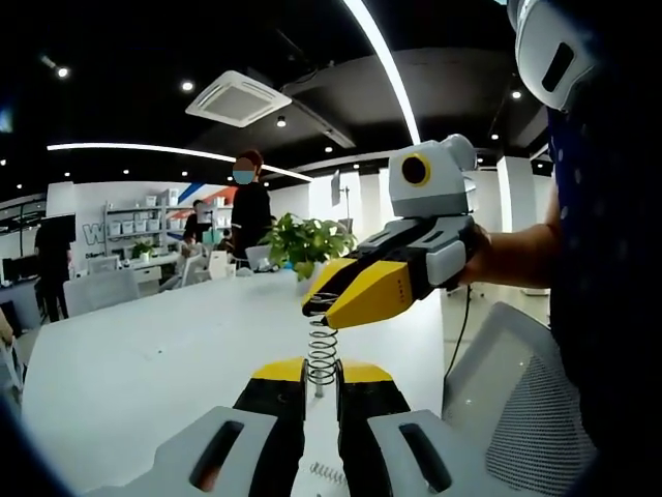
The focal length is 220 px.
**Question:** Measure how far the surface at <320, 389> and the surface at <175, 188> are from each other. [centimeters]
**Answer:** 602.2 centimeters

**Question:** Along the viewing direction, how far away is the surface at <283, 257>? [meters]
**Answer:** 0.900 meters

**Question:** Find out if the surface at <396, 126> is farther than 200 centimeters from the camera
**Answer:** yes

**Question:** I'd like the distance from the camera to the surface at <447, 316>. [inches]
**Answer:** 91.4 inches

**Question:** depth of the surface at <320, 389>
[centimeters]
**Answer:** 31.2 centimeters

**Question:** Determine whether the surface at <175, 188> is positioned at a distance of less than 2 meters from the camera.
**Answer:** no

